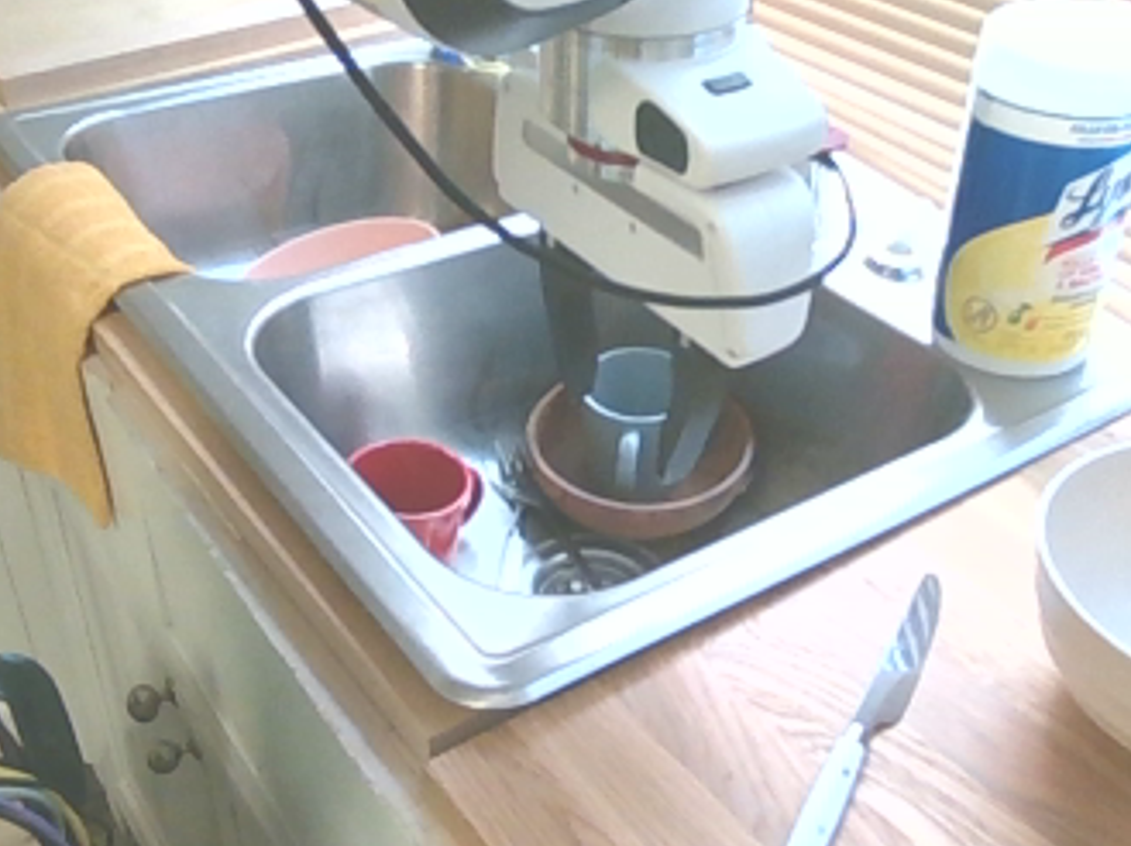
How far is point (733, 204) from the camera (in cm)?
52.7
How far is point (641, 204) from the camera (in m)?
0.591
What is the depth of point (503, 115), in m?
0.664
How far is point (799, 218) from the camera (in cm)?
54.0
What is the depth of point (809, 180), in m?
0.543
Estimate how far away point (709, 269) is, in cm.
55.8
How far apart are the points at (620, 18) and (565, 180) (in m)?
0.117
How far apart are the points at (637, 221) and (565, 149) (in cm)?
6.2
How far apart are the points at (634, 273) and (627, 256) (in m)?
0.008
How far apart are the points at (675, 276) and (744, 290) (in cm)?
4.9
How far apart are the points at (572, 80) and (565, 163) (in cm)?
7.8
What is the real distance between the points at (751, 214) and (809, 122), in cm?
4.2
